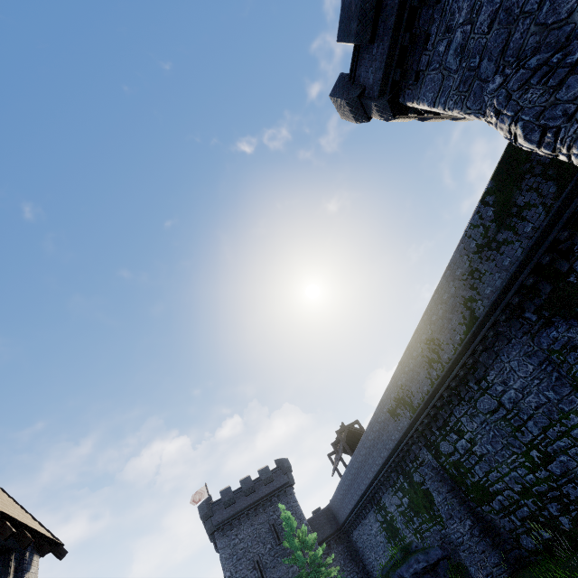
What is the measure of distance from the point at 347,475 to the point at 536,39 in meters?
34.1

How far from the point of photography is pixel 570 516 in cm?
1237

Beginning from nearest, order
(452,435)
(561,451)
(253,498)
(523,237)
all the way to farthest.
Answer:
(523,237) → (561,451) → (452,435) → (253,498)

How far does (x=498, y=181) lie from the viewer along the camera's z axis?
11.2 meters

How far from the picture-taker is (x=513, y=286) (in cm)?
1180

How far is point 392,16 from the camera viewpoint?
33.1ft

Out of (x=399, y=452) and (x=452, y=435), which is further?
(x=399, y=452)

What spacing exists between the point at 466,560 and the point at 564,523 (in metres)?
6.21

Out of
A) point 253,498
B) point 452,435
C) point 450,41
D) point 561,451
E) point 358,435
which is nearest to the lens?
point 450,41

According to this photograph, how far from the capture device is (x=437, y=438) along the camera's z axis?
18.1 metres

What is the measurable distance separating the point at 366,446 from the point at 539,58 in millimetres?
26347

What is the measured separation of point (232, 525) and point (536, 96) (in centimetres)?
4287

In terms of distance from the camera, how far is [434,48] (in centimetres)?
958

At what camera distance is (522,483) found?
13898 mm

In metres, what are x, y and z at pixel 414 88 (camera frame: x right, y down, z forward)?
(4.58, -7.31, 10.52)

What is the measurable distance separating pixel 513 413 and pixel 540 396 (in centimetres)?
171

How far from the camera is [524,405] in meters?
12.9

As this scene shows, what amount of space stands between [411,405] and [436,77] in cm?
1747

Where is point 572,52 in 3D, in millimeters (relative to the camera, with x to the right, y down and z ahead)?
(6598, -5503, 6734)

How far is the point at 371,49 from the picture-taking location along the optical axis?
439 inches

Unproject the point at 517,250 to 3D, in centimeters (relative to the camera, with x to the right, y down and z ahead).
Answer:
(887, -149, 1120)

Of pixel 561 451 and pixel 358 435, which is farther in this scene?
pixel 358 435

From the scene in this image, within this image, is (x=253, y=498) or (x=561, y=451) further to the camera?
(x=253, y=498)
